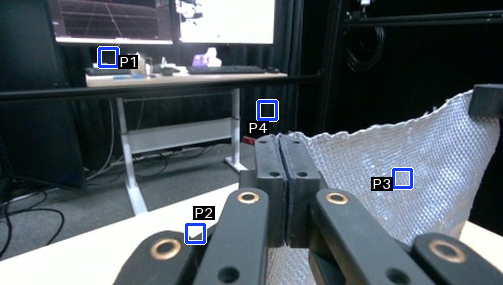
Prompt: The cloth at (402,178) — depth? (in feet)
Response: 0.6

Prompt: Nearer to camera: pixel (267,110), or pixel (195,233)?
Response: pixel (195,233)

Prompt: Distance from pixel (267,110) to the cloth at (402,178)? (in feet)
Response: 7.7

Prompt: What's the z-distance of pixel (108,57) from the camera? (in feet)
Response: 5.4

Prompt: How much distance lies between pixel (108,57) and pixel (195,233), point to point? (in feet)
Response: 5.3

